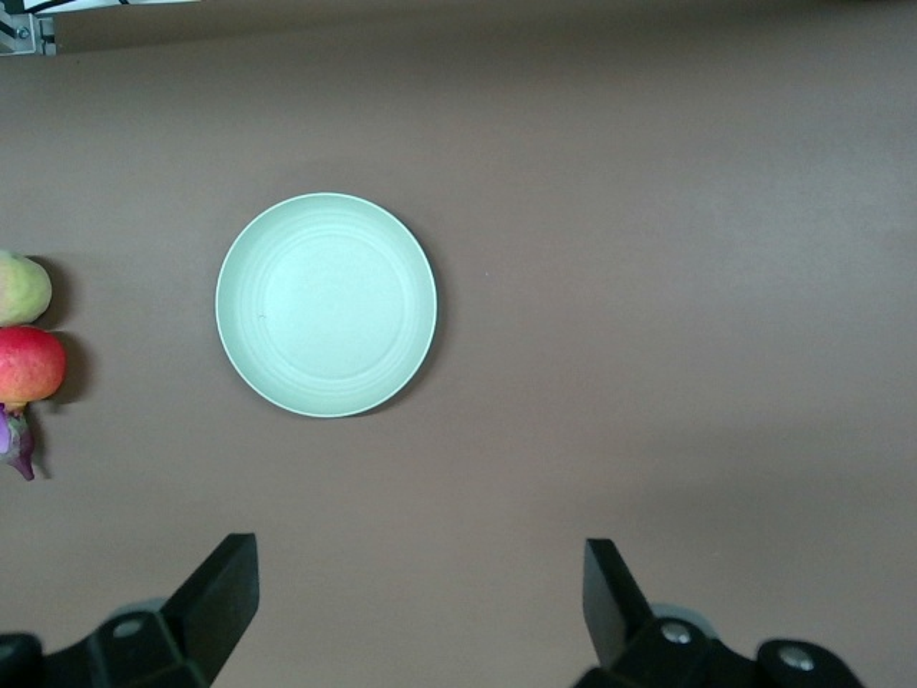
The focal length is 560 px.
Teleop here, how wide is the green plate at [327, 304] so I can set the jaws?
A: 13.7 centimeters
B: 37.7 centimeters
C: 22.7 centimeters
C
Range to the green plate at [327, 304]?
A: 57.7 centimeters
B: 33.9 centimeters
A
